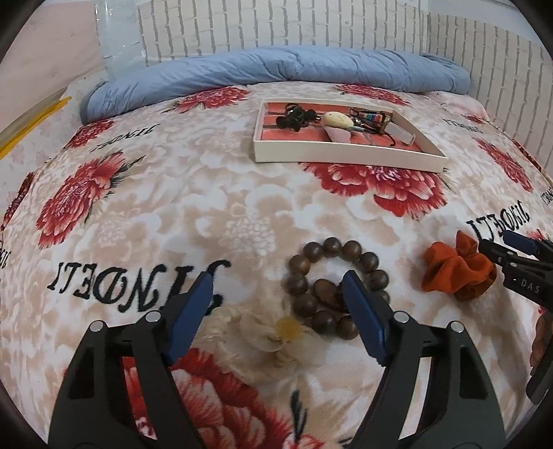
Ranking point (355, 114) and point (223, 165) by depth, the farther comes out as point (355, 114).
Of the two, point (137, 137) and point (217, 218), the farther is point (137, 137).
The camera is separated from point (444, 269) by 137 mm.
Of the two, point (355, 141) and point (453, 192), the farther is point (355, 141).
